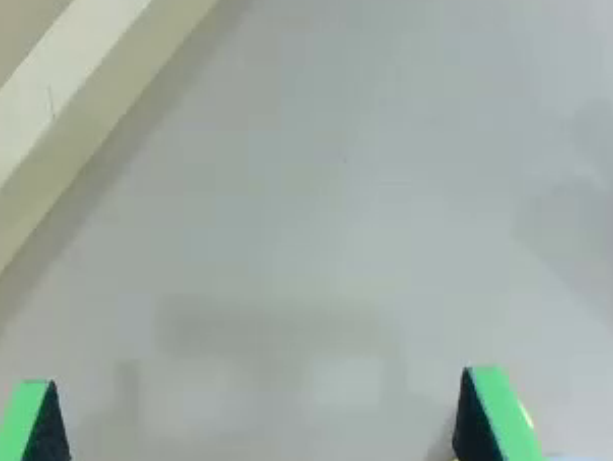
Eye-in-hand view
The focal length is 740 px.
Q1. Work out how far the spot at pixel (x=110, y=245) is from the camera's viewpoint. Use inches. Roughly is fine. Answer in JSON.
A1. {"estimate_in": 10}

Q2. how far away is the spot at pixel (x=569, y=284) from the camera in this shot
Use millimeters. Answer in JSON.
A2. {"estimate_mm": 294}

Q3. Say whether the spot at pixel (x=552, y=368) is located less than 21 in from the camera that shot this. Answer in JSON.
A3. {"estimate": true}

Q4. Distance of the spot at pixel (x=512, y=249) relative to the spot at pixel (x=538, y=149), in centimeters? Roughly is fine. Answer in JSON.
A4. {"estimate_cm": 4}

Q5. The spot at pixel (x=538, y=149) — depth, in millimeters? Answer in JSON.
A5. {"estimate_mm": 296}

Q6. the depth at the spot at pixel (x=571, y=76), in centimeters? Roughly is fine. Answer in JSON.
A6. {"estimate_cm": 30}

